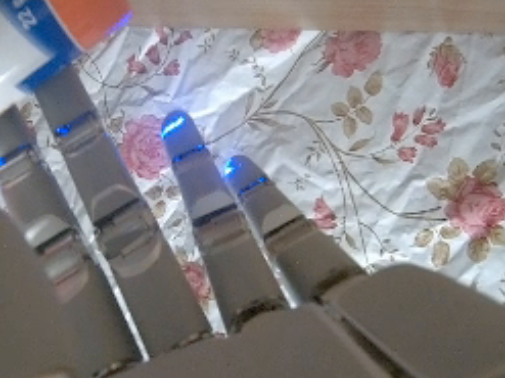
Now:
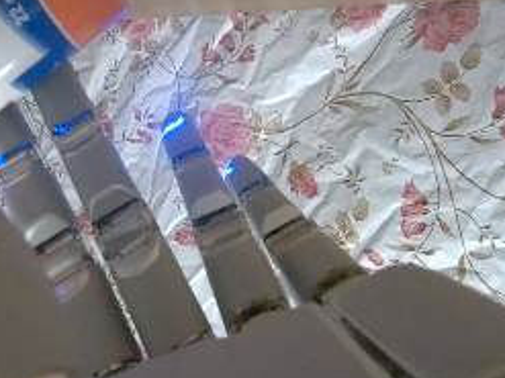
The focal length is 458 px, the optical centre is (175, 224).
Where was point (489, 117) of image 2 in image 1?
[388, 140]
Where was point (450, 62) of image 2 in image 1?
[356, 87]
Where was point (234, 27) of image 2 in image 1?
[159, 41]
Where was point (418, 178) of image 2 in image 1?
[327, 194]
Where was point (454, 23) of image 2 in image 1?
[360, 52]
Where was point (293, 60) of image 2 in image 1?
[215, 76]
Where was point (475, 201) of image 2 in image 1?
[376, 216]
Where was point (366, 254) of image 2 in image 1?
hidden
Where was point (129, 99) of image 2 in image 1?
hidden
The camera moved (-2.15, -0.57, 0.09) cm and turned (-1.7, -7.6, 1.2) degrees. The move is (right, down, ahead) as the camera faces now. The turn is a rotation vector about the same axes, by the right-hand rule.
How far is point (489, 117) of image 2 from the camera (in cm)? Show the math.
Match in image 1: (388, 140)
Lens distortion: small, but non-square pixels can throw off triangulation
Depth ≈ 46.9 cm
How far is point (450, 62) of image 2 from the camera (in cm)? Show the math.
Match in image 1: (356, 87)
Lens distortion: small, but non-square pixels can throw off triangulation
Depth ≈ 48.4 cm
